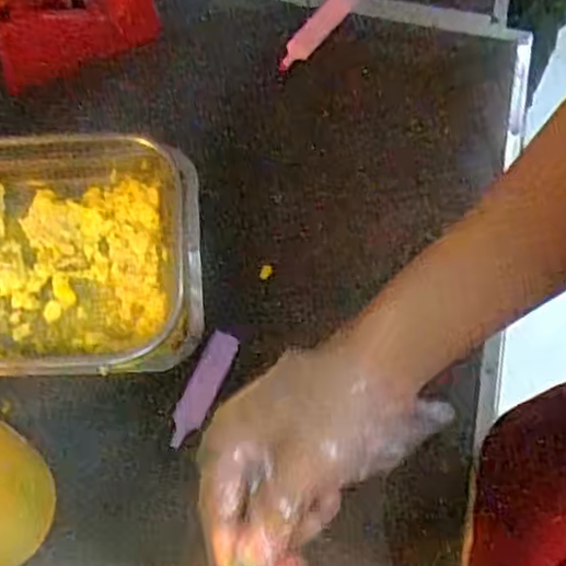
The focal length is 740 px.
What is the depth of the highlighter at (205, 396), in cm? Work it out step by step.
Opposite edges: (229, 333), (172, 448)
Physical size: about 10.2 cm
Size in the image = sqrt((229 - 172)^2 + (448 - 333)^2) = 128 px
Depth = focal length * physical size / size in the image = 740 * 10.2 / 128 = 59.0 cm
